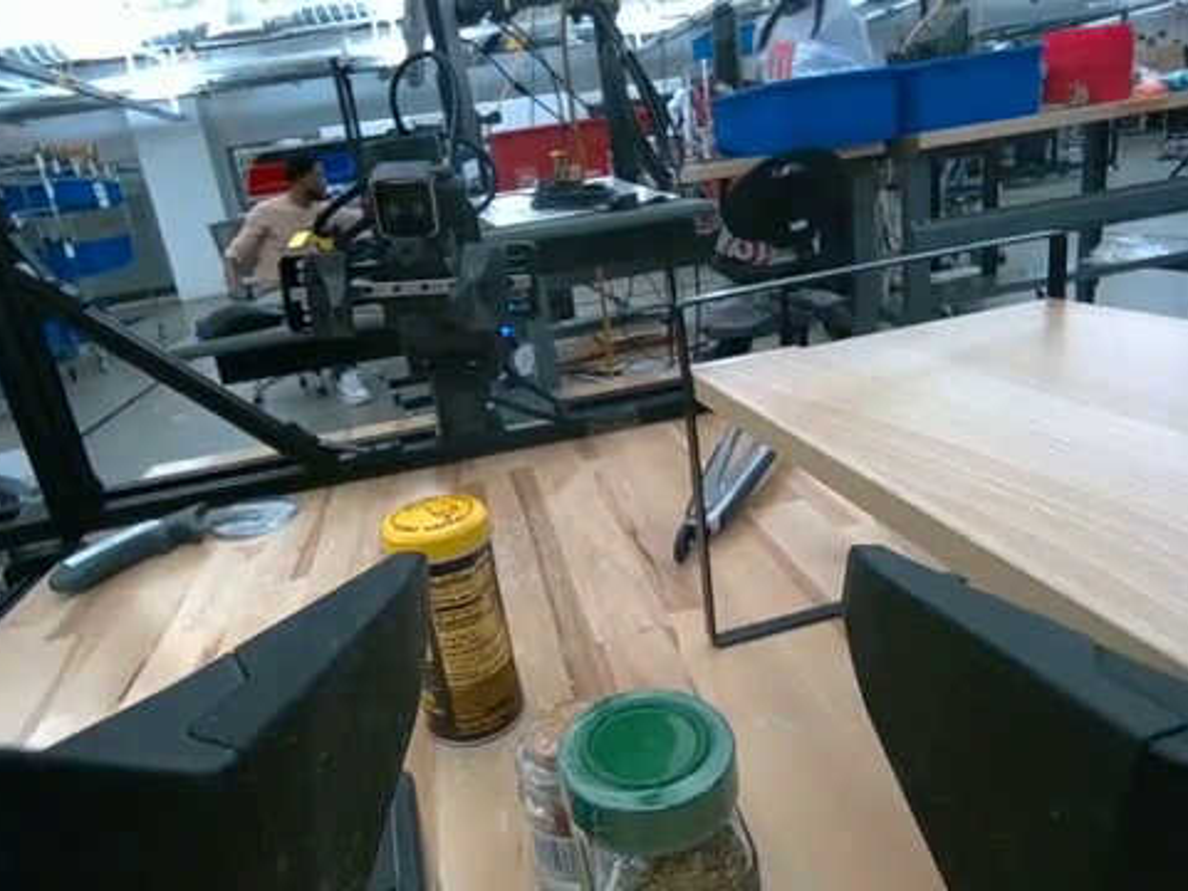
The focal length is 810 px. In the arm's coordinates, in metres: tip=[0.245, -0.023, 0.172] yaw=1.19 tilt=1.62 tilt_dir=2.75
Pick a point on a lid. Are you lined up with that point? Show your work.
Lid: at (649, 775)
Spot straight below the gripper: below the image
Error right in the image ≈ -0.002 m
Error up in the image ≈ 0.059 m
Image right, in the arm's axes = (cos(yaw), sin(yaw)) = (cos(1.19), sin(1.19)) = (0.372, 0.928)
Image up, in the arm's axes = (-sin(yaw), cos(yaw)) = (-0.928, 0.372)
Move = error right × image right + error up × image up = -0.002 × (0.372, 0.928) + 0.059 × (-0.928, 0.372) = (-0.055, 0.020) m
Target = tip + move = (0.245, -0.023) + (-0.055, 0.020) = (0.190, -0.003) m
Length of the move = √((-0.055)² + 0.020²) = 0.059 m
Lined up (within 0.02 m)? 0.059 ≥ 0.02, so no
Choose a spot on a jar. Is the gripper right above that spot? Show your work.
Jar: at (538, 803)
Spot straight below the gripper: below the image
Error right in the image ≈ -0.042 m
Error up in the image ≈ 0.132 m
Image right, in the arm's axes = (cos(yaw), sin(yaw)) = (cos(1.19), sin(1.19)) = (0.372, 0.928)
Image up, in the arm's axes = (-sin(yaw), cos(yaw)) = (-0.928, 0.372)
Move = error right × image right + error up × image up = -0.042 × (0.372, 0.928) + 0.132 × (-0.928, 0.372) = (-0.138, 0.010) m
Target = tip + move = (0.245, -0.023) + (-0.138, 0.010) = (0.107, -0.013) m
Length of the move = √((-0.138)² + 0.010²) = 0.138 m
Lined up (within 0.02 m)? 0.138 ≥ 0.02, so no
